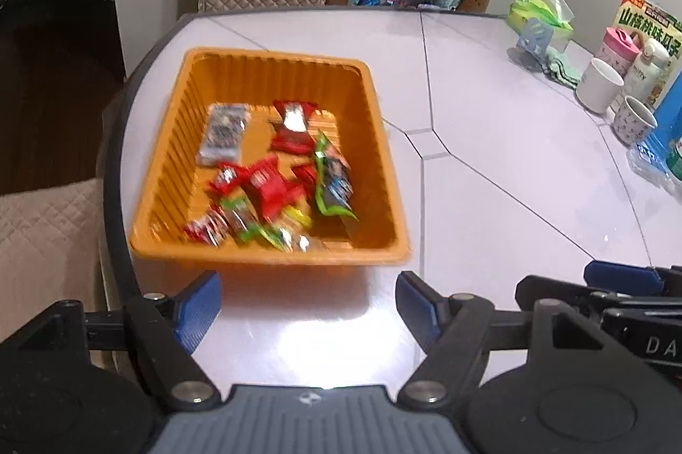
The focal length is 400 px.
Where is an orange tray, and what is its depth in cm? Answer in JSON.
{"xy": [214, 75], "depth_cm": 45.4}
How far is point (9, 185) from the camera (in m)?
1.199
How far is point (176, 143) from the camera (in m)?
0.360
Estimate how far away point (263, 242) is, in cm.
36.3
